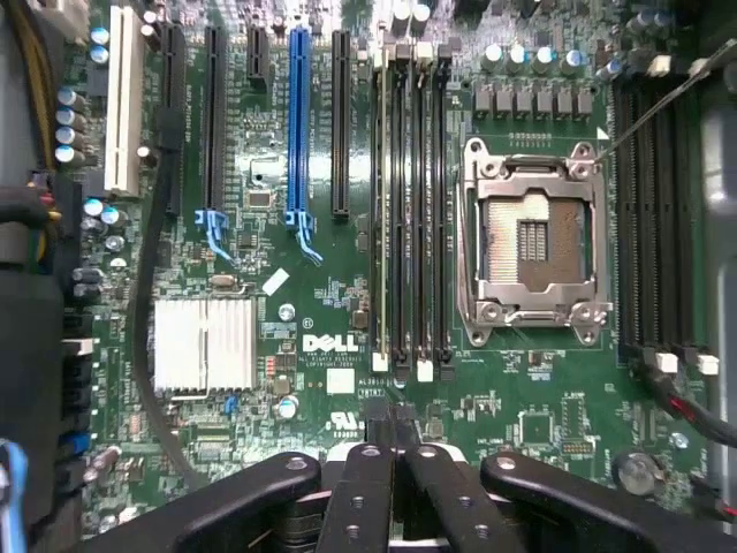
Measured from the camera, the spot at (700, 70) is 8.4 inches away.
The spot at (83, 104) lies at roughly 8.5 inches from the camera.
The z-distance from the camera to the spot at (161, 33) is 8.4 inches.
